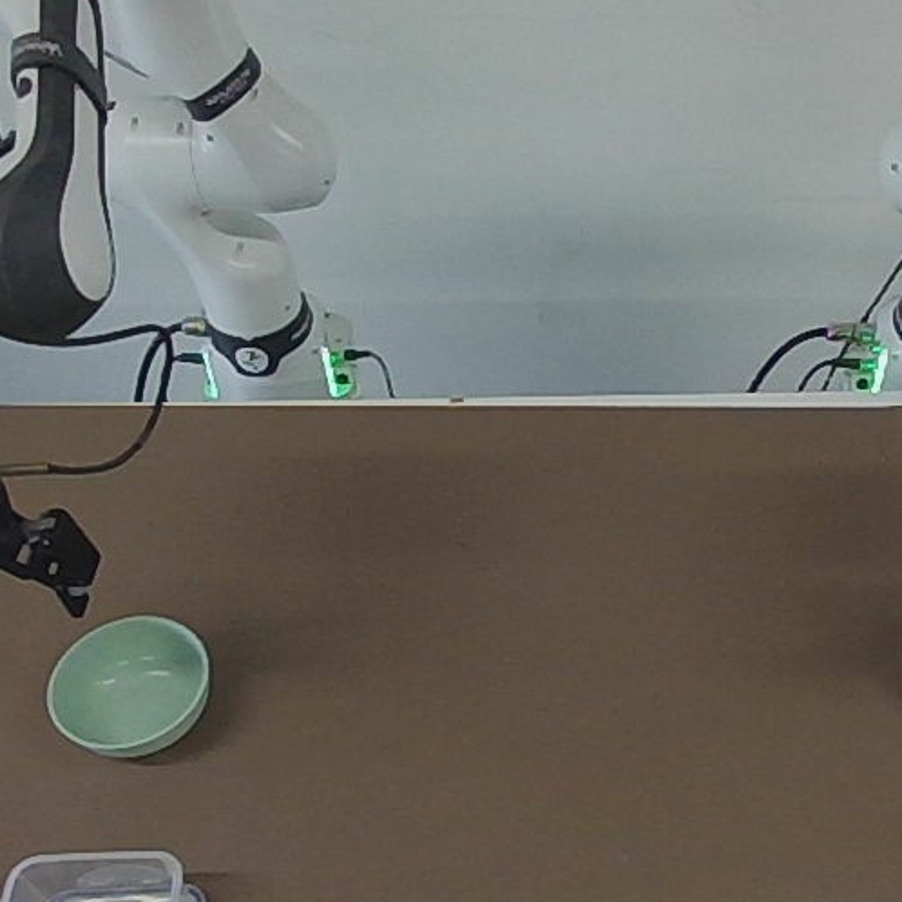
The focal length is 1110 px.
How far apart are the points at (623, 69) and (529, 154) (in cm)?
19.1
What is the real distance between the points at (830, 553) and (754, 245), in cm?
88.5
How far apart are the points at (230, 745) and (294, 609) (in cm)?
15.3
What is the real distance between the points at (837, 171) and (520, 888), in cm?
128.8
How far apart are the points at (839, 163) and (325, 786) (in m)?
1.270
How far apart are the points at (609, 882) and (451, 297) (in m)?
1.265
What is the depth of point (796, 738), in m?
1.008
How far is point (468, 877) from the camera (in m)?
0.922
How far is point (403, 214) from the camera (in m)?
1.747
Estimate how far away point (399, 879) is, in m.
0.921
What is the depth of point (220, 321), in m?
1.254
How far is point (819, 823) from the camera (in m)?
0.958
